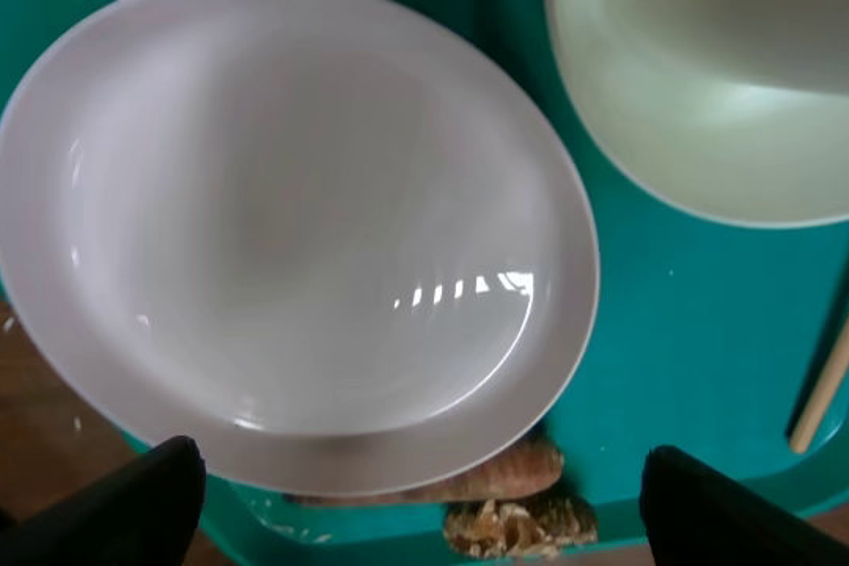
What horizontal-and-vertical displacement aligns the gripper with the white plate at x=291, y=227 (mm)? left 42 mm, then up 17 mm
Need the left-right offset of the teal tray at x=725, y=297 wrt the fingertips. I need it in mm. right 109 mm
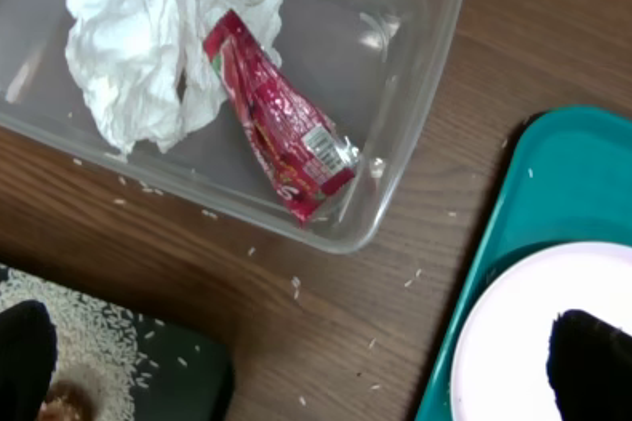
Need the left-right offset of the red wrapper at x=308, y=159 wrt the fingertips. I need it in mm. right 2 mm
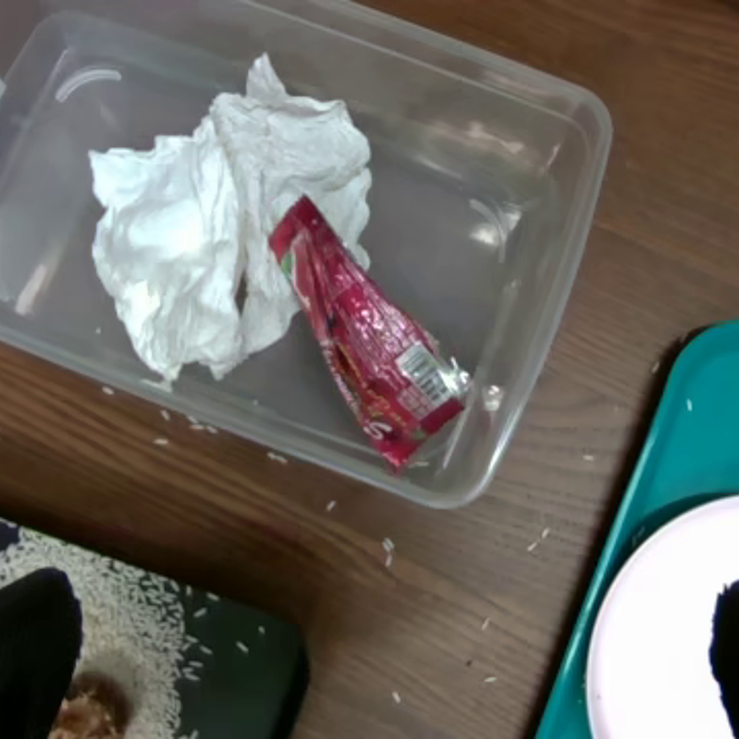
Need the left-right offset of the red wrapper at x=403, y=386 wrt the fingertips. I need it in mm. right 2 mm
